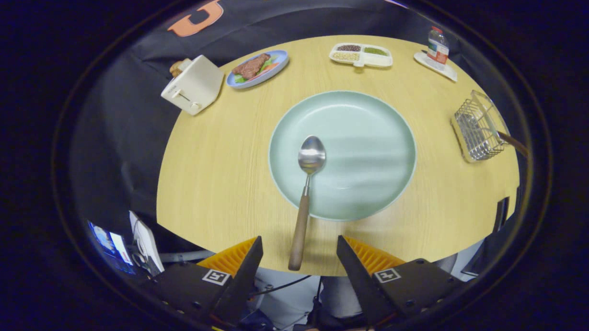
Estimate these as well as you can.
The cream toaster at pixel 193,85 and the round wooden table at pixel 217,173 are 29.4 cm apart.
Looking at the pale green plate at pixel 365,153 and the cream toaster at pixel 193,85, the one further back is the cream toaster.
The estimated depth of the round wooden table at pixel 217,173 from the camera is 28.9 cm.
